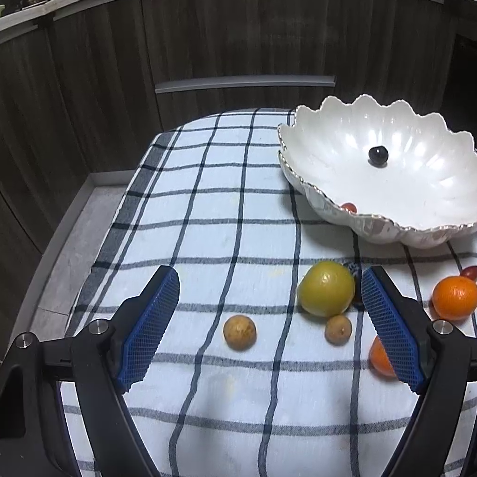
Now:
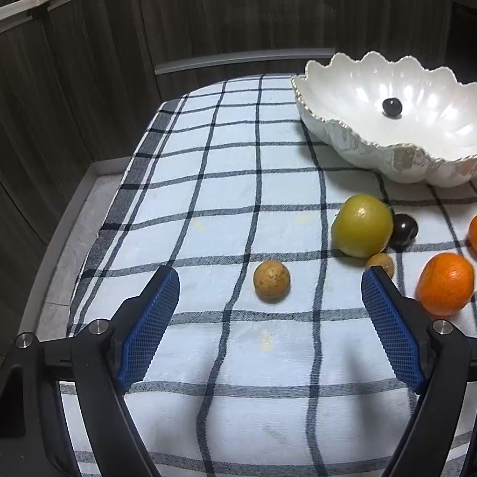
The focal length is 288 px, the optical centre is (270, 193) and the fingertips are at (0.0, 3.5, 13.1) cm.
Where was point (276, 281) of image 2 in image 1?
[242, 335]
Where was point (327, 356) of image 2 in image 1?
[282, 401]
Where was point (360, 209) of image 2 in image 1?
[324, 276]
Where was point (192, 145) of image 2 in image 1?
[181, 187]
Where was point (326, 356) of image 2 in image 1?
[280, 401]
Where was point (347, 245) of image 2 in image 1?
[310, 306]
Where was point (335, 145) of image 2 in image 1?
[312, 204]
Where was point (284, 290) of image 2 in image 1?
[249, 342]
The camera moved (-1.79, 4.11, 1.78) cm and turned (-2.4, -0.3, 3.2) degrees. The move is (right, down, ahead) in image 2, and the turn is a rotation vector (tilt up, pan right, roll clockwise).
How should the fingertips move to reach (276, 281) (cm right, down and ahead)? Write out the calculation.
In image 1: (242, 335)
Lens distortion: too large to triangulate
Estimated depth ≈ 18.1 cm
Right of the camera ≈ 0.4 cm
Down from the camera ≈ 5.7 cm
Offset = (right, down, depth) - fingertips = (0.4, 5.7, 18.1) - (0.0, 3.5, 13.1) = (0.4, 2.2, 5.0) cm
Would the fingertips close on that exact spot? no
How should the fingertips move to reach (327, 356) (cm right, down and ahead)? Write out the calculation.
In image 1: (282, 401)
Lens distortion: too large to triangulate
Estimated depth ≈ 15.6 cm
Right of the camera ≈ 3.6 cm
Down from the camera ≈ 10.1 cm
Offset = (right, down, depth) - fingertips = (3.6, 10.1, 15.6) - (0.0, 3.5, 13.1) = (3.6, 6.6, 2.5) cm
Would the fingertips close on that exact spot? no
